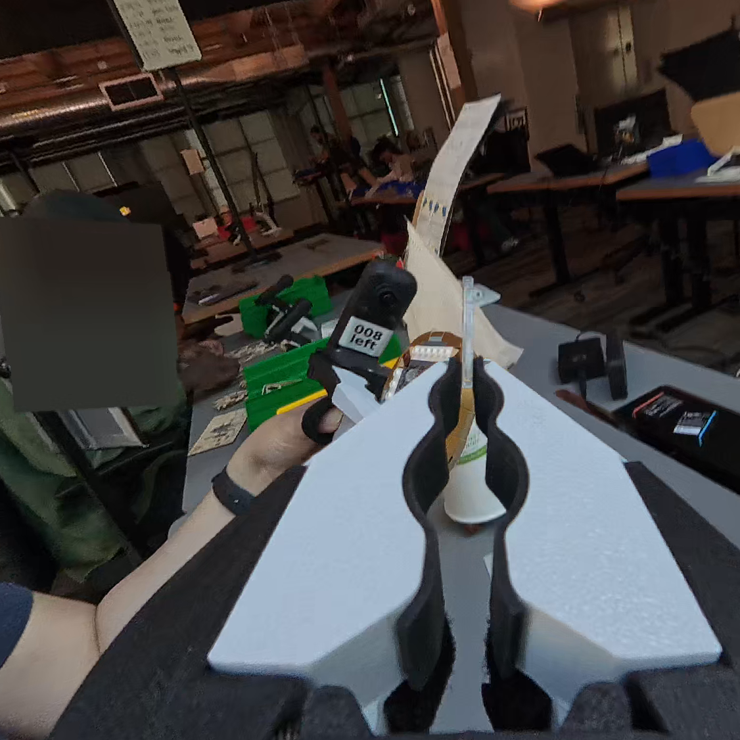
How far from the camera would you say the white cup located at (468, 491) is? roughly 21.0 inches
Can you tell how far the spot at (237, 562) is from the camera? roughly 3.2 inches
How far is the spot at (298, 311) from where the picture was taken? roughly 48.7 inches
